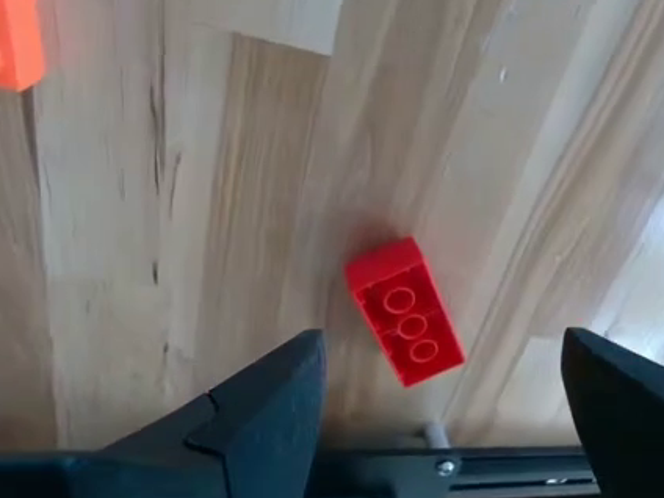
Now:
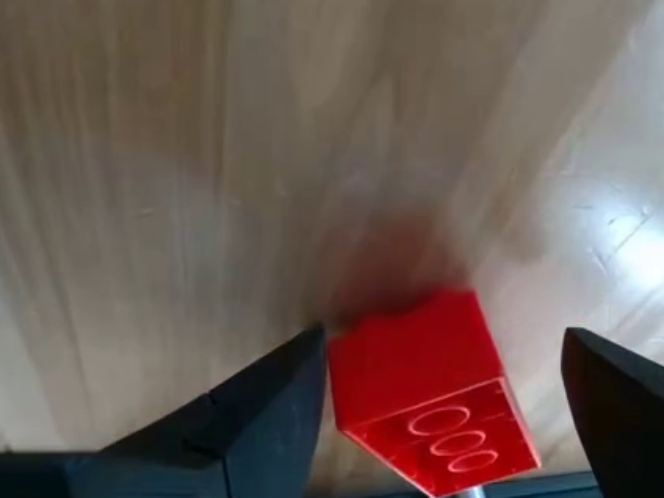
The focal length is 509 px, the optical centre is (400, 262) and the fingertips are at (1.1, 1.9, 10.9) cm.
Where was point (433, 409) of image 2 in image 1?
[395, 287]
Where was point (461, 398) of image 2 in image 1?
[408, 280]
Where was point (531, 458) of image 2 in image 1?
[461, 355]
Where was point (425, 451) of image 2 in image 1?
[395, 330]
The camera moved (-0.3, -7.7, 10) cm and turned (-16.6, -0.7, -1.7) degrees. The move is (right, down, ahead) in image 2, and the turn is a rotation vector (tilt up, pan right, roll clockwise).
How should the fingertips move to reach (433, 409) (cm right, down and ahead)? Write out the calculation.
Match in image 1: (395, 287)
Lens distortion: small
Without the rotation = (395, 287) rotated by (16.6, 0.7, 1.7) degrees = (403, 137)
Parallax in y = 137 - 409 = -272 px
Pixels from centre = 137 - 262 = -125 px
Depth = (focal length * move down - pixels from centre * move ahead) / parallax = (509 * (-7.7) - (-125) * 10) / (-272) = (-3919.3 - (-1250)) / (-272) = -2669.3 / (-272) = 9.8 cm
Right of the camera = (x - centre x) * depth / focal length = (433 - 400) * 9.8 / 509 = 0.6 cm
Down from the camera = (y - centre y) * depth / focal length = (409 - 262) * 9.8 / 509 = 2.8 cm
From the fingertips = (right, down, depth) - fingertips = (0.6, 2.8, 9.8) - (1.1, 1.9, 10.9) = (-0.5, 0.9, -1.1) cm
Would closing now pinch that exact spot? yes
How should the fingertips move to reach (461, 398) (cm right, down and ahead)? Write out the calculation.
Match in image 1: (408, 280)
Lens distortion: small
Without the rotation = (408, 280) rotated by (16.6, 0.7, 1.7) degrees = (416, 130)
Parallax in y = 130 - 398 = -268 px
Pixels from centre = 130 - 262 = -132 px
Depth = (focal length * move down - pixels from centre * move ahead) / parallax = (509 * (-7.7) - (-132) * 10) / (-268) = (-3919.3 - (-1320)) / (-268) = -2599.3 / (-268) = 9.7 cm
Right of the camera = (x - centre x) * depth / focal length = (461 - 400) * 9.7 / 509 = 1.2 cm
Down from the camera = (y - centre y) * depth / focal length = (398 - 262) * 9.7 / 509 = 2.6 cm
From the fingertips = (right, down, depth) - fingertips = (1.2, 2.6, 9.7) - (1.1, 1.9, 10.9) = (0.1, 0.7, -1.2) cm
Would closing now pinch that exact spot? yes
